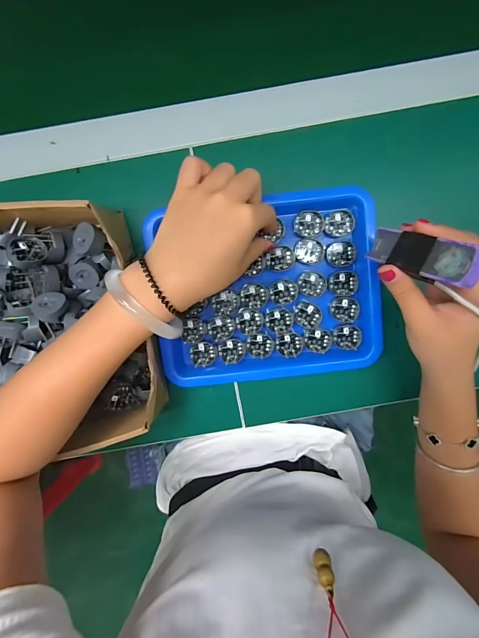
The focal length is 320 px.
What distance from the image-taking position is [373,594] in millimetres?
187

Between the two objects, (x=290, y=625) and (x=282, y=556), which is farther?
(x=282, y=556)

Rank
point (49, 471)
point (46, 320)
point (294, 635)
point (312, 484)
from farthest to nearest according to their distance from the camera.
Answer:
point (49, 471) → point (312, 484) → point (46, 320) → point (294, 635)

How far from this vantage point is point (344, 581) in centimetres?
19.5

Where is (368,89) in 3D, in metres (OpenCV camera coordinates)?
(0.125, -0.224, 0.300)

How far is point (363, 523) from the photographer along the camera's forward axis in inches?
12.92

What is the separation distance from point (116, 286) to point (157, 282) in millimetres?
28

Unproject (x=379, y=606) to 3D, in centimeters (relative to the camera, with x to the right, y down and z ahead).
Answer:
(7.9, 16.2, 18.1)

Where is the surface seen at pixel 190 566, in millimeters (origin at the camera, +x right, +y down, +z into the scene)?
(-29, 148, 196)

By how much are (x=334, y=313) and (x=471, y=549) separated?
24.9 centimetres

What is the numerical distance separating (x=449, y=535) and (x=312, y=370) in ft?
0.663

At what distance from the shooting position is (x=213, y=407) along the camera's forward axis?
354 millimetres

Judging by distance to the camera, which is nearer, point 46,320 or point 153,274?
point 153,274

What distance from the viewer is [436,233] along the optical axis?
0.210m

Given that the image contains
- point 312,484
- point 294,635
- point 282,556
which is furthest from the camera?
point 312,484

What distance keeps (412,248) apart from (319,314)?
0.117 meters

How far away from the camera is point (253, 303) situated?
12.65 inches

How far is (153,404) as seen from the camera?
0.286 meters

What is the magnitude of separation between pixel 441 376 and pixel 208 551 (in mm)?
220

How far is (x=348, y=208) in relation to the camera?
304mm

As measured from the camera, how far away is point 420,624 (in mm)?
176

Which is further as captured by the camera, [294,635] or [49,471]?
[49,471]

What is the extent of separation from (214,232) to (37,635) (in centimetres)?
22.2
